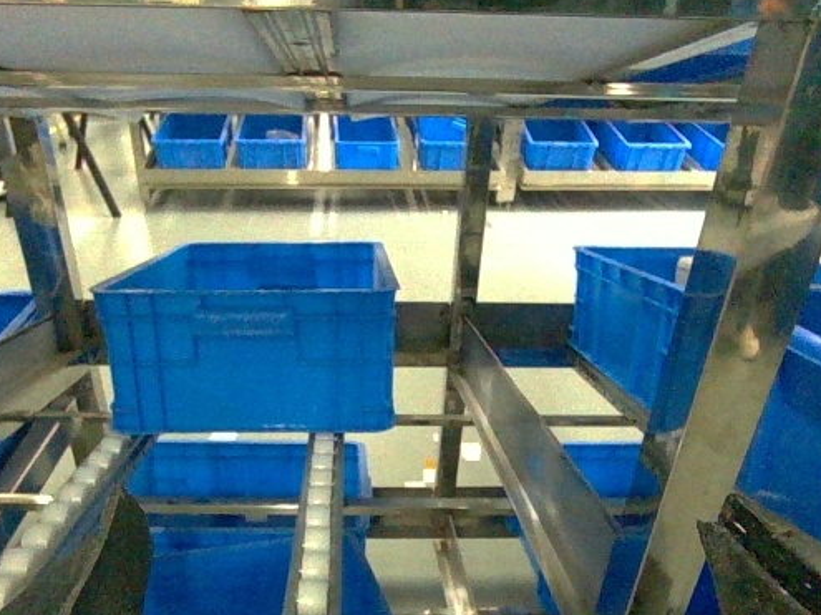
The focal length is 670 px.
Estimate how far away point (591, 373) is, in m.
1.046
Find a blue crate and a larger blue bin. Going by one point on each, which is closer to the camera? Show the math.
Blue crate: at (229, 337), depth ~ 70.1 cm
Larger blue bin: at (188, 469), depth ~ 128.0 cm
Depths: 70.1 < 128.0
Closer to the camera: blue crate
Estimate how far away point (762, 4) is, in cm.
24.7
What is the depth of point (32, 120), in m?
0.910
